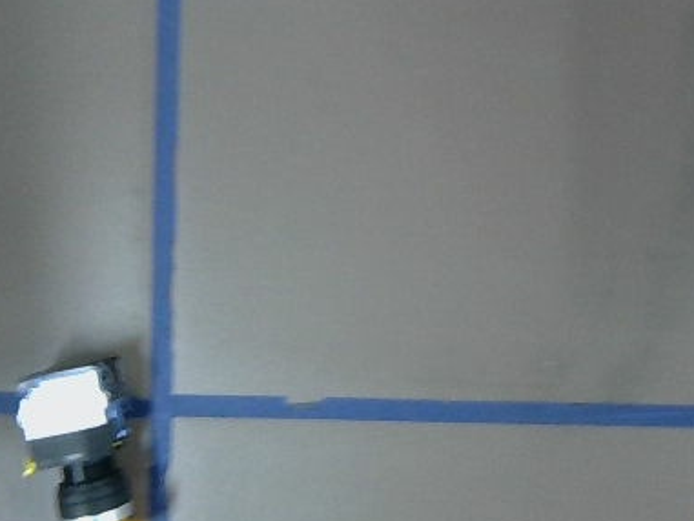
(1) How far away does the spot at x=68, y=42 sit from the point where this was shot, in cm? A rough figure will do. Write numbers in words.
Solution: thirty-six centimetres
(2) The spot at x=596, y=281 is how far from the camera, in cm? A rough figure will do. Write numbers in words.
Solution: thirty-five centimetres
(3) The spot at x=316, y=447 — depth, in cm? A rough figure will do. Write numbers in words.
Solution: thirty-seven centimetres
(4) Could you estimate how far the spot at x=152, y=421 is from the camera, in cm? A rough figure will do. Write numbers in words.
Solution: thirty-seven centimetres
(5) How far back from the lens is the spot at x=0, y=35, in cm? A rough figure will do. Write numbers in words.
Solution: thirty-six centimetres
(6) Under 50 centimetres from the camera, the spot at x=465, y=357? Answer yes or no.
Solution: yes
